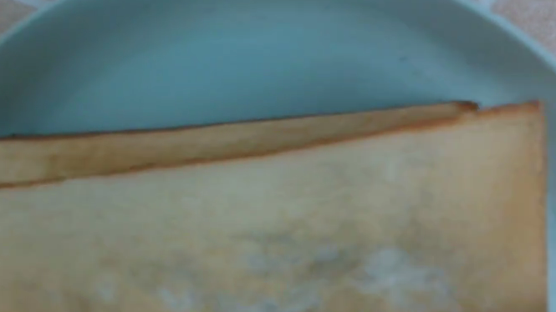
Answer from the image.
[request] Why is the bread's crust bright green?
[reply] It isn't green; it's brown.
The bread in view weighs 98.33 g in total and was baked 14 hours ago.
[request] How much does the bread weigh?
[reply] 98.33 g
[request] Tell me how much more distant pixel column 357, row 72 is than pixel column 504, row 115. Use mm.
[reply] Approx. 42 mm
[request] Where along the depth axis is pixel column 187, row 51, counting from the camera? Use mm.
[reply] Approx. 186 mm
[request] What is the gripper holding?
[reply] No gripper is in view, and nothing is seen being held.
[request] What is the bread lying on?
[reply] A pale blue-grey plate.
[request] Does the camera see the top slice seen at column 206, row 299 at a greater distance than pixel column 191, row 28? Write 1 for yes and 0 for no.
[reply] 0
